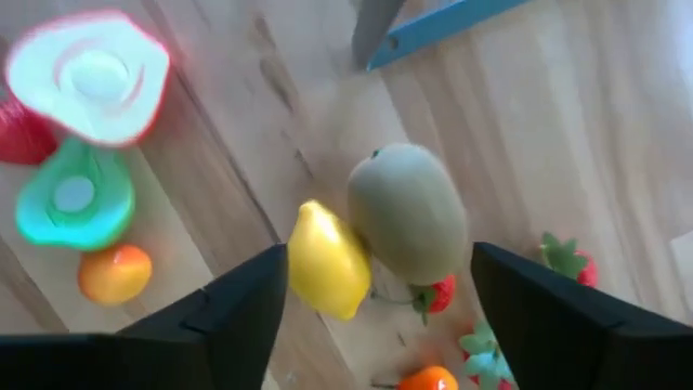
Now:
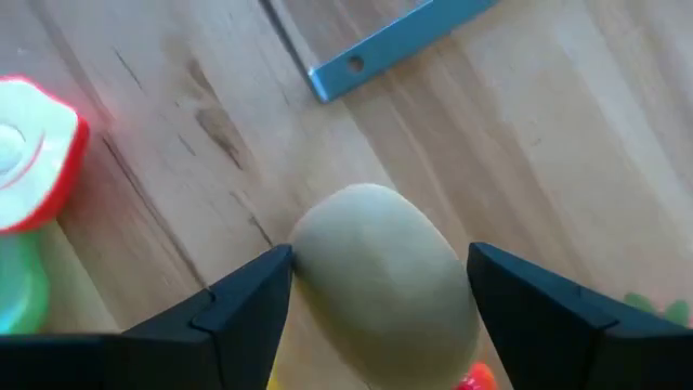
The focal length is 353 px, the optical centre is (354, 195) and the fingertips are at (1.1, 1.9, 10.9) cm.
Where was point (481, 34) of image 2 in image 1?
[491, 32]
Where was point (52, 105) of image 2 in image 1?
[150, 45]
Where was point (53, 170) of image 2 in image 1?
[153, 102]
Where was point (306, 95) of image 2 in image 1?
[351, 62]
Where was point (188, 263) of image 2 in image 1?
[245, 184]
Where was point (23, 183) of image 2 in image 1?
[128, 109]
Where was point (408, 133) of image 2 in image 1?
[424, 103]
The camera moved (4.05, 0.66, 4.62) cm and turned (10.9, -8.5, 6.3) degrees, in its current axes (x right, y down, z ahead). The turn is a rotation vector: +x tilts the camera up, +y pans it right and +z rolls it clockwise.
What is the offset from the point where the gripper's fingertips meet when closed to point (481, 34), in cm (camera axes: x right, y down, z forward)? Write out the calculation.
Match in image 1: (491, 32)
Lens distortion: small
Without the rotation = (491, 32) rotated by (-10.9, 8.5, -6.3) degrees = (527, 84)
Parallax in y = 84 - 34 = 50 px
Pixels from centre = 84 - 195 = -111 px
Depth = (focal length * move down - pixels from centre * move ahead) / parallax = (353 * 0.66 - (-111) * 4.62) / 50 = (232.98 - (-512.82)) / 50 = 745.8 / 50 = 14.9 cm
Right of the camera = (x - centre x) * depth / focal length = (481 - 354) * 14.9 / 353 = 5.4 cm
Down from the camera = (y - centre y) * depth / focal length = (34 - 195) * 14.9 / 353 = -6.8 cm
From the fingertips = (right, down, depth) - fingertips = (5.4, -6.8, 14.9) - (1.1, 1.9, 10.9) = (4.3, -8.7, 4.0) cm
If I closed now, would that point be between the fingertips? no
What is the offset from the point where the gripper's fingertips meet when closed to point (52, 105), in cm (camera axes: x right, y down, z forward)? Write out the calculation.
Match in image 1: (150, 45)
Lens distortion: small
Without the rotation = (150, 45) rotated by (-10.9, 8.5, -6.3) degrees = (213, 144)
Parallax in x = 213 - 52 = 161 px
Pixels from centre = 213 - 354 = -141 px
Depth = (focal length * move right - pixels from centre * move ahead) / parallax = (353 * 4.05 - (-141) * 4.62) / 161 = (1429.65 - (-651.42)) / 161 = 2081.07 / 161 = 12.9 cm
Right of the camera ≈ -11.2 cm
Down from the camera ≈ -3.3 cm
From the fingertips = (right, down, depth) - fingertips = (-11.2, -3.3, 12.9) - (1.1, 1.9, 10.9) = (-12.3, -5.2, 2.0) cm
If I closed now, would that point be between the fingertips? no
